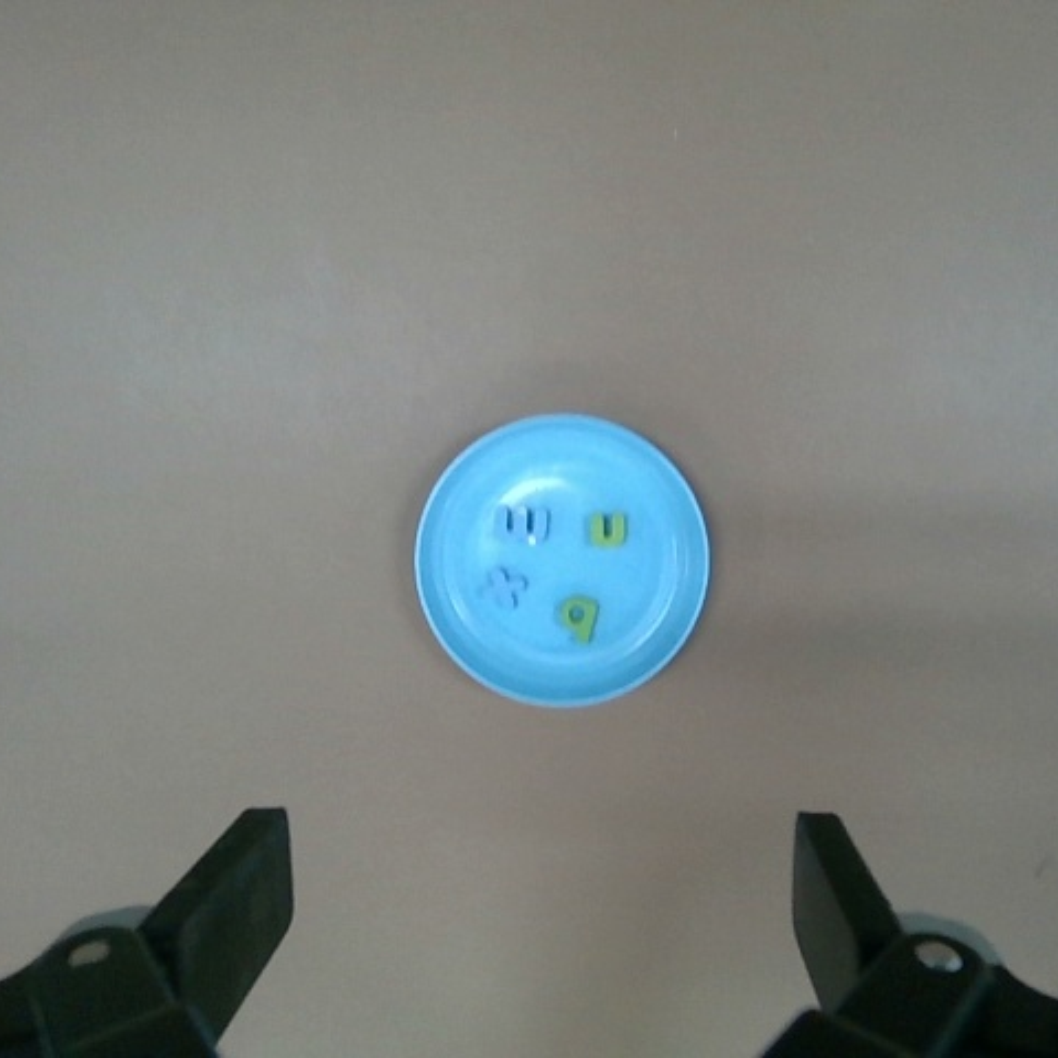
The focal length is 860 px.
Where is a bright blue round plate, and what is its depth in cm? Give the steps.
Location: (560, 534)
Edges: (415, 560), (708, 560)
Size in pixels = 708 - 415 = 293 px
Actual size: about 20.0 cm
Depth = focal length * actual size / size in pixels = 860 * 20.0 / 293 = 58.7 cm
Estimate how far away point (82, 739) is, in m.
0.61
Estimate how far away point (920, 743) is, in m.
0.63
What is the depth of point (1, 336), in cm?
57.5
